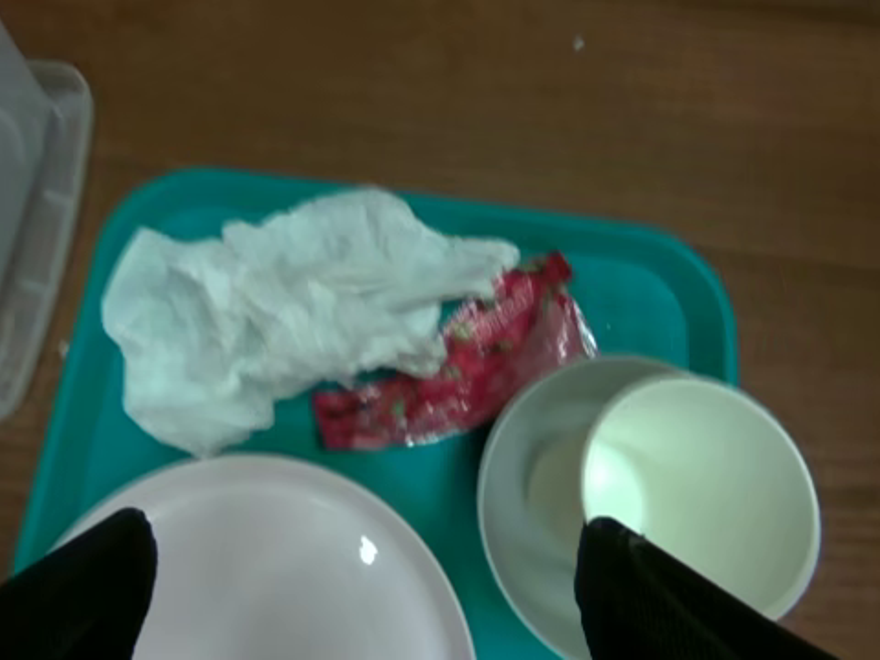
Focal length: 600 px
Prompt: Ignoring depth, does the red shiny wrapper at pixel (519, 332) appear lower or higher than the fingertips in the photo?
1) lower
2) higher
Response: 2

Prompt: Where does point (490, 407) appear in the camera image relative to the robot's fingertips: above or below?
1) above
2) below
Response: 1

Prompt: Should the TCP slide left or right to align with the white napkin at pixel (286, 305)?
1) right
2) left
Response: 2

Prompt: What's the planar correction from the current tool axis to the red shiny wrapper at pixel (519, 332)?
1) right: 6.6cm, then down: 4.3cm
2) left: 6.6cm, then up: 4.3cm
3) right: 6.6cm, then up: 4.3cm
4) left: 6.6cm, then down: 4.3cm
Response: 1

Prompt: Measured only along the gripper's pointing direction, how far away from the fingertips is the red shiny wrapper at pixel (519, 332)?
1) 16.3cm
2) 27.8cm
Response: 1

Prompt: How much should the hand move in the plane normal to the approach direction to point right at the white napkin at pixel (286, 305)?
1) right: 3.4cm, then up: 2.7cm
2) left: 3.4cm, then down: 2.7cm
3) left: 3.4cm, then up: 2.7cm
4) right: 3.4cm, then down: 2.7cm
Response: 2

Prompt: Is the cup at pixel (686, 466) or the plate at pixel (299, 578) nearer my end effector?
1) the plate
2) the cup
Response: 2

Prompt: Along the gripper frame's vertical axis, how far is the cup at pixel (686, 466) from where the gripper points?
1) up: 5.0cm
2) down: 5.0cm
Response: 2

